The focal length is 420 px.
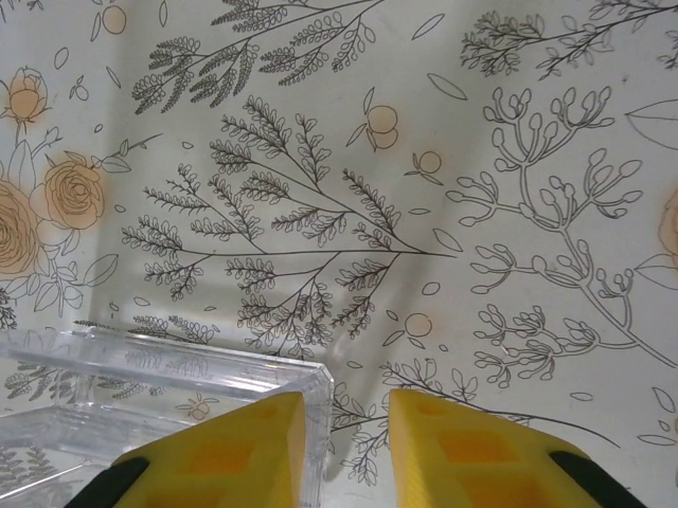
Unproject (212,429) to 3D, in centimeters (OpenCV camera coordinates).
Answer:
(-2.3, 3.1, 7.3)

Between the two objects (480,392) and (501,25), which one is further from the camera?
(480,392)

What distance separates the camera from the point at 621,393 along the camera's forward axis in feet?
0.443

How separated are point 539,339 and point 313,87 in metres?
0.111

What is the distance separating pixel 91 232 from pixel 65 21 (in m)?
0.075

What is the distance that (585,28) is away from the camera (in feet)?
0.382

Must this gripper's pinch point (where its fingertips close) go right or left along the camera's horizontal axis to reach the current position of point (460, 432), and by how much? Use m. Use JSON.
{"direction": "right", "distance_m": 0.019}

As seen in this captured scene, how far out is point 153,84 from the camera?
144 millimetres

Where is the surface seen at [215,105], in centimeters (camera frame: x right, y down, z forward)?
(-4.3, -5.1, 14.1)

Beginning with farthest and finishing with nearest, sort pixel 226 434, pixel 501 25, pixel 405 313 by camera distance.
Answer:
1. pixel 405 313
2. pixel 501 25
3. pixel 226 434

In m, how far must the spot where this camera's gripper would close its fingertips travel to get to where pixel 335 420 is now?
0.070

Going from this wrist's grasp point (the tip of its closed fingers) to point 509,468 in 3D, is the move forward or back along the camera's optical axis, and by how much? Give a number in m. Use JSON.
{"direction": "back", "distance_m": 0.033}

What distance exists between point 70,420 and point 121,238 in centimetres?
9.0

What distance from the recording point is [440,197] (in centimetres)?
13.3

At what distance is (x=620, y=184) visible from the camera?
0.123 metres

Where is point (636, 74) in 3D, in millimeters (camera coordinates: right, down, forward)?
(84, -51, 116)

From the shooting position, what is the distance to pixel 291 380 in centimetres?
15.7

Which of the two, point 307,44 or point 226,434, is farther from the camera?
point 307,44

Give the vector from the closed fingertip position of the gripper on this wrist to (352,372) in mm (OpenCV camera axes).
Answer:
(3, 8, 58)

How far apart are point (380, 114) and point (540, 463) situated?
0.105 meters

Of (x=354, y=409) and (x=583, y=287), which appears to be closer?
(x=583, y=287)

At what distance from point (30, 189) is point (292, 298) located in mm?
114

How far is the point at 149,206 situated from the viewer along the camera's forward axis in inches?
6.03

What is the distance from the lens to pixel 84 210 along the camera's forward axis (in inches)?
6.25

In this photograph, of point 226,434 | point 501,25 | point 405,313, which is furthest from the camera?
point 405,313

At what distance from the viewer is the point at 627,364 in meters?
0.133

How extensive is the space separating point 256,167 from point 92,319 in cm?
9.6
